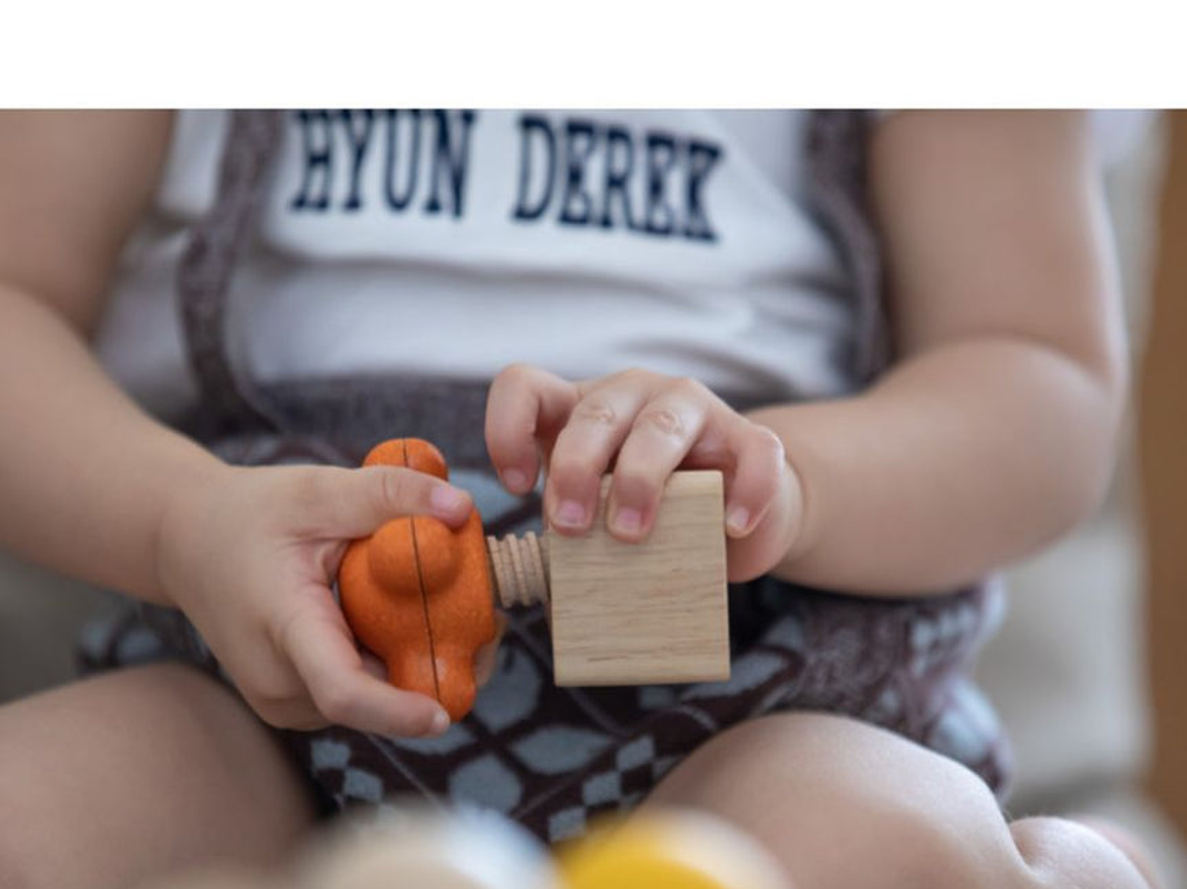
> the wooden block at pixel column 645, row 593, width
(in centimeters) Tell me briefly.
Something like 4.9cm.
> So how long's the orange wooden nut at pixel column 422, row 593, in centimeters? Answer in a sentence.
It measures roughly 6.3cm.
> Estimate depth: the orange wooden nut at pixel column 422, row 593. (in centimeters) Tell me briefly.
Roughly 55.0cm from the viewpoint.
